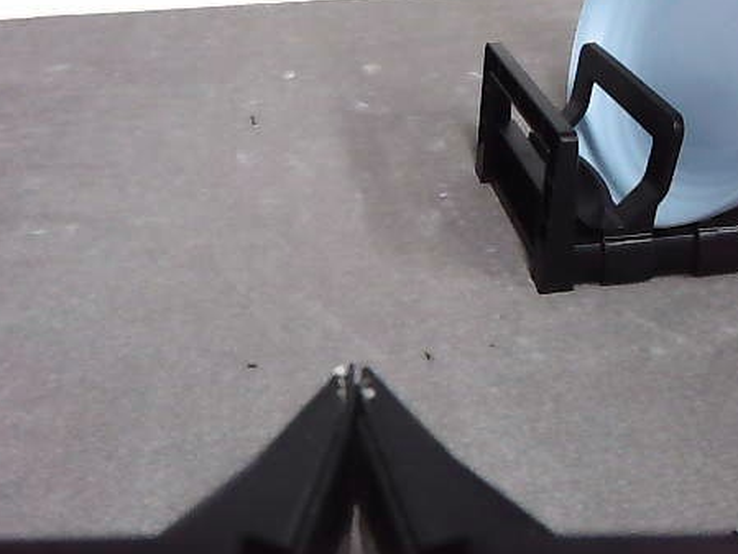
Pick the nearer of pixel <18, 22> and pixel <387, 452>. Pixel <387, 452> is in front.
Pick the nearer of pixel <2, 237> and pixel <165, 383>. Pixel <165, 383> is in front.
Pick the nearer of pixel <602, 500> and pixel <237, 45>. Pixel <602, 500> is in front.
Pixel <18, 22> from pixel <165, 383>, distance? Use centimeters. It comes to 53.9 cm.
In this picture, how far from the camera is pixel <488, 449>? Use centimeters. Roughly 26.8 cm from the viewpoint.
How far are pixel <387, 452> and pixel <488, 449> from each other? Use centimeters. 17.9 cm
